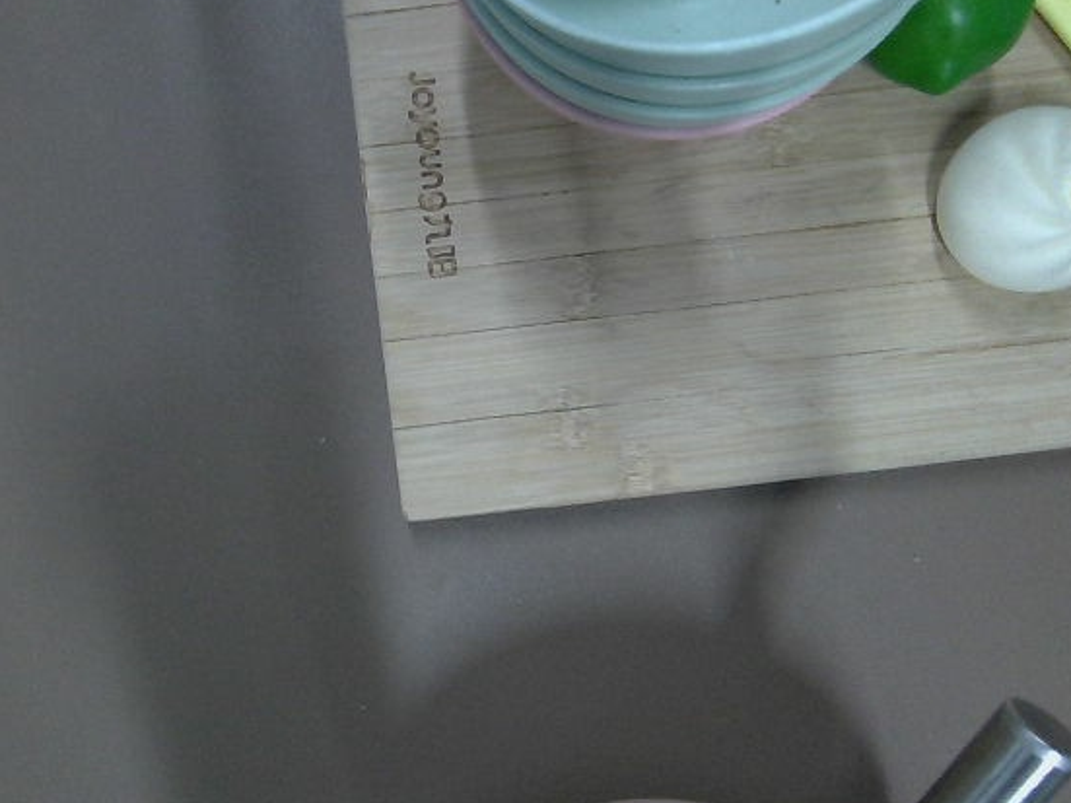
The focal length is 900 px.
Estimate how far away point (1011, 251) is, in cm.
28.7
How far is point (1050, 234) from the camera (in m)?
0.28
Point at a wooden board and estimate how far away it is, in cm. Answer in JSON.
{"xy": [731, 310], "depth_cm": 31.2}
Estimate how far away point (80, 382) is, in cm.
33.0
